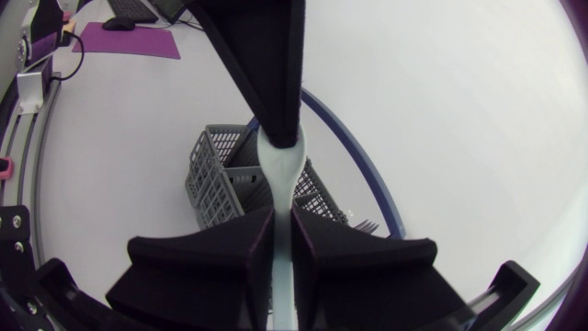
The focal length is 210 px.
How far is the pale green utensil at <283, 169> from where the picture was taken (cm)? Round it. Number only. Answer: 9
How distant is the spot at <116, 125> from the pale green utensil at <283, 169> (cm)? Round it. Number only. Answer: 34
Less than 140cm from the camera: is that where the spot at <180, 29> is? Answer: Yes
how far behind the spot at <256, 99>, depth-wise, is the spot at <403, 156> (cm)? Round it. Number only. Answer: 57
quick check: the spot at <445, 146> or the spot at <328, 119> closer to cam? Answer: spot at <328, 119>
How far do you reckon the spot at <445, 146> is from the spot at <403, 156> (cm)? Round it. Number only. Answer: 16
Depth to the spot at <452, 81>, please. Measure in cm. Round it. Number only. Answer: 51
Please report the distance between the lens and the spot at <116, 125>. Measure in cm. Round it. Number only. Answer: 27
